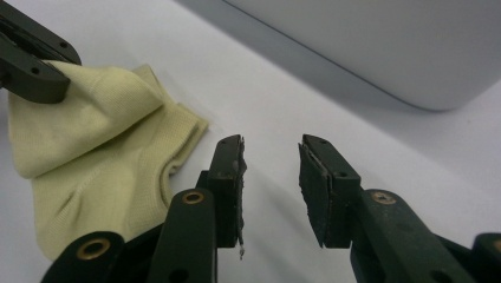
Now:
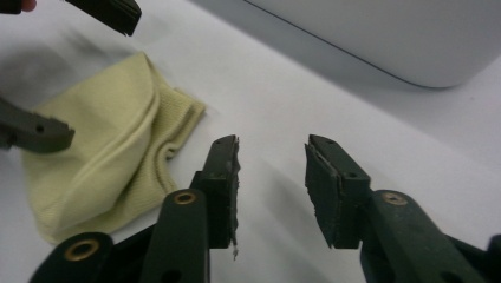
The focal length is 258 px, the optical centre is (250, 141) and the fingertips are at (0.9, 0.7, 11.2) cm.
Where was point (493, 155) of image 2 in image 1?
[488, 178]
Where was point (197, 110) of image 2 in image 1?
[201, 127]
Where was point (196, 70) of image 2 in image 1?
[200, 84]
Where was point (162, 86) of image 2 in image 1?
[167, 102]
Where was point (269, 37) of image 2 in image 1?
[273, 52]
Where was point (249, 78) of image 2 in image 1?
[252, 94]
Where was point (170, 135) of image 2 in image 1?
[175, 152]
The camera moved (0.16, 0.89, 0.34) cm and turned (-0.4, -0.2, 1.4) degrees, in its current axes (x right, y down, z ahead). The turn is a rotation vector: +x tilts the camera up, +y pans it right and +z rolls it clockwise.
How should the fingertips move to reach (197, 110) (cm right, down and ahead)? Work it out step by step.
In image 1: (201, 127)
Lens distortion: small
With the camera's turn undone = (201, 127) rotated by (0.4, 0.2, -1.4) degrees = (202, 126)
Disparity in y = 126 - 110 = 16 px
Pixels from centre = 126 - 141 = -15 px
Depth = (focal length × move down - pixels from centre × move ahead) / disparity = (258 × 0.89 - (-15) × 0.34) / 16 = (229.62 - (-5.1)) / 16 = 234.72 / 16 = 14.7 cm
Right of the camera = (x - centre x) × depth / focal length = (197 - 250) × 14.7 / 258 = -3.0 cm
Down from the camera = (y - centre y) × depth / focal length = (110 - 141) × 14.7 / 258 = -1.8 cm
Offset = (right, down, depth) - fingertips = (-3.0, -1.8, 14.7) - (0.9, 0.7, 11.2) = (-3.9, -2.5, 3.5) cm
Between the fingers? no
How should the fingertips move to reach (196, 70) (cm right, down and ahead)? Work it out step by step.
In image 1: (200, 84)
Lens distortion: small, but the point shifts too little to triangulate reliably
Depth ≈ 17.8 cm
Right of the camera = (x - centre x) × depth / focal length = (196 - 250) × 17.8 / 258 = -3.7 cm
Down from the camera = (y - centre y) × depth / focal length = (70 - 141) × 17.8 / 258 = -4.9 cm
Offset = (right, down, depth) - fingertips = (-3.7, -4.9, 17.8) - (0.9, 0.7, 11.2) = (-4.6, -5.6, 6.6) cm
Between the fingers? no
